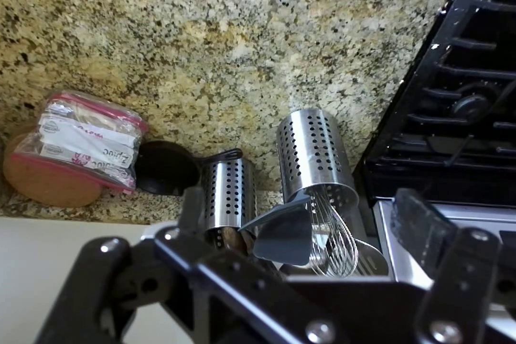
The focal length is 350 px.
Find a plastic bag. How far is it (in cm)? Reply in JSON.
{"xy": [87, 135], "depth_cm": 60.7}
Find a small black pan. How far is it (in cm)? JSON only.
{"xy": [167, 167], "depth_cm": 74.1}
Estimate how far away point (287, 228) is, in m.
0.522
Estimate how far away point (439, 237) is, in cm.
12.6
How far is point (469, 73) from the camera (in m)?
0.565
